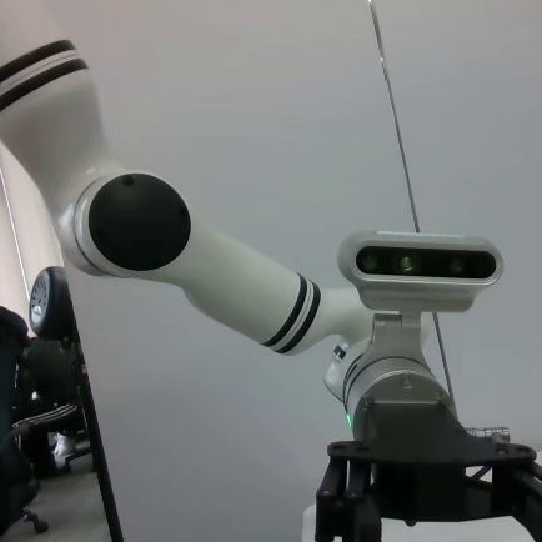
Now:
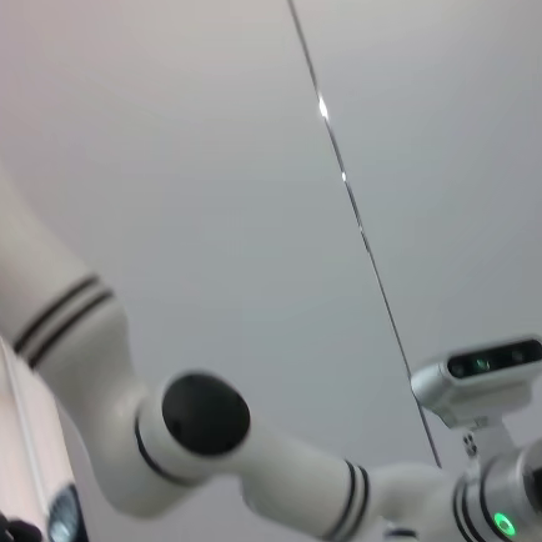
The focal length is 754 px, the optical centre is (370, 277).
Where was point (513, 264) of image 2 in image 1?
[532, 95]
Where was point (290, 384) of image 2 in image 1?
[286, 190]
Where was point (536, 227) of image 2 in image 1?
out of view
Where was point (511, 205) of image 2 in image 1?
[540, 30]
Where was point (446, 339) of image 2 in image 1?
[451, 165]
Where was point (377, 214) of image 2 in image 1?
[397, 22]
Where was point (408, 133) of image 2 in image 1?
out of view
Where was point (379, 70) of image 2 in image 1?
out of view
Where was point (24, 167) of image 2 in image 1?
out of view
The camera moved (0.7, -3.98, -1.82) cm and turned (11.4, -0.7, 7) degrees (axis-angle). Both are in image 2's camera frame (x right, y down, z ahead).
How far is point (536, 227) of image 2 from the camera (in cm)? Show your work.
In image 1: out of view, so can't triangulate
Depth by eye ≈ 95.5 cm
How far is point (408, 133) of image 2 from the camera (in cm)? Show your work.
In image 1: out of view, so can't triangulate
Depth by eye ≈ 96.9 cm
